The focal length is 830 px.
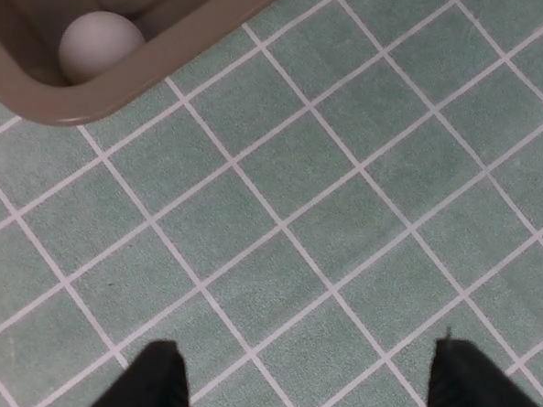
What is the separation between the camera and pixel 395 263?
381 millimetres

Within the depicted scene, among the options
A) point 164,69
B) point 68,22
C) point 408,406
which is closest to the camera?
point 164,69

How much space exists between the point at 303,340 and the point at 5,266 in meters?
0.138

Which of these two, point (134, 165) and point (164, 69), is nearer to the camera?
point (164, 69)

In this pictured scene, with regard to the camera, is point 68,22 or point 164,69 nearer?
point 164,69

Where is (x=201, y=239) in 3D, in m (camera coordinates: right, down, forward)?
(-0.032, 0.016, 0.381)

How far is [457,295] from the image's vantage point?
37.8cm

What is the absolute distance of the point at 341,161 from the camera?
0.391 m

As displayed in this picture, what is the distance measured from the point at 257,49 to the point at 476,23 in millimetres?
111

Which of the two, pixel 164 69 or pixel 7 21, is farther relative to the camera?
pixel 7 21

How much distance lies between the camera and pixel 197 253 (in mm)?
379

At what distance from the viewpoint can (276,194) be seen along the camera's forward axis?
0.386 metres

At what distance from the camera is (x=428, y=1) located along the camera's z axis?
1.350 feet

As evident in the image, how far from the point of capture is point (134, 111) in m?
0.393

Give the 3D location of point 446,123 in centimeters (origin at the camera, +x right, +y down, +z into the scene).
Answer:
(8.5, -3.9, 39.7)

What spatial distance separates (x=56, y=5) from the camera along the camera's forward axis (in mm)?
397

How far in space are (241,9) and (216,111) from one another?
3.51 inches

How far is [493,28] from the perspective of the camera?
41.0 cm

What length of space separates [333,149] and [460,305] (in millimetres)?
93

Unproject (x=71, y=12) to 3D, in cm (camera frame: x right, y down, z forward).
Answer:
(-9.5, -9.1, 39.7)

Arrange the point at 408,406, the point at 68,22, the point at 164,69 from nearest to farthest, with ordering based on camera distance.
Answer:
the point at 164,69 < the point at 408,406 < the point at 68,22

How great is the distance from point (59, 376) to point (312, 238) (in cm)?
12.7

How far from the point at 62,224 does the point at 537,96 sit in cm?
23.5
